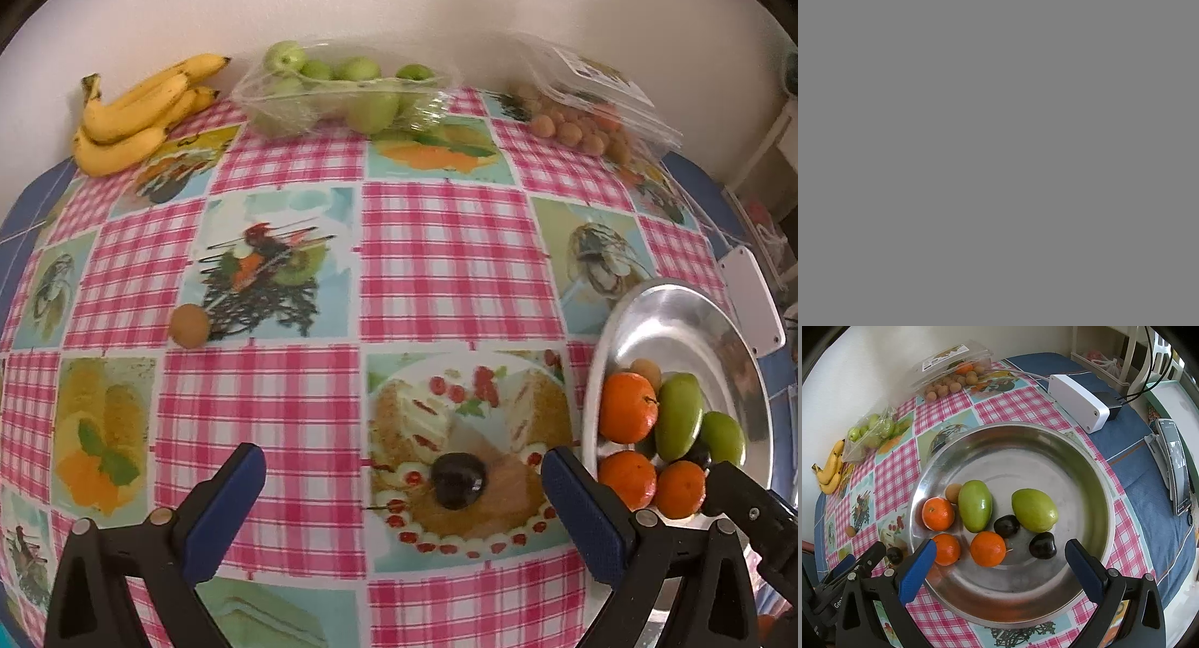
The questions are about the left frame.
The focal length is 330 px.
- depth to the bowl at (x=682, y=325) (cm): 18.6
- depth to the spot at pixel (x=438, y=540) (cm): 13.6
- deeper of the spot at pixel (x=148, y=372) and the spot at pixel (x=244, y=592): spot at pixel (x=148, y=372)
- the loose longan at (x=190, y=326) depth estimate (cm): 15.5
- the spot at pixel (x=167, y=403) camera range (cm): 15.4
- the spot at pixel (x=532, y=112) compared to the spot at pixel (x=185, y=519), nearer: spot at pixel (x=185, y=519)
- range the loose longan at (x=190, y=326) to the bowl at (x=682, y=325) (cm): 33.1
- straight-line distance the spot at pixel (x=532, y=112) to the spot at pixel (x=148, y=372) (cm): 39.4
